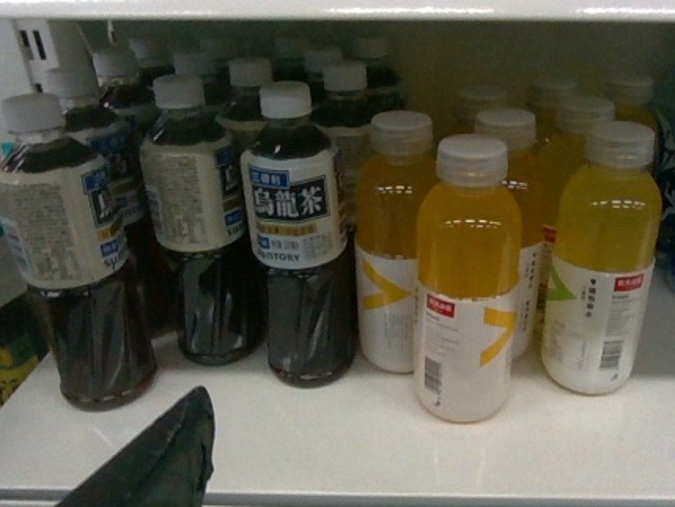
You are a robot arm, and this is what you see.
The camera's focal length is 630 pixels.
the orange juice bottles at <468, 281> depth estimate: 14.1 inches
point <317, 150> depth estimate: 15.2 inches
the dark tea bottles at <298, 254> depth estimate: 15.9 inches
farther one between point <134, 383> and point <43, 51>: point <43, 51>
point <375, 128> range from camera: 15.7 inches
measured depth of point <652, 144>: 14.1 inches
distance the dark tea bottles at <298, 254> to point <134, 383>: 6.1 inches
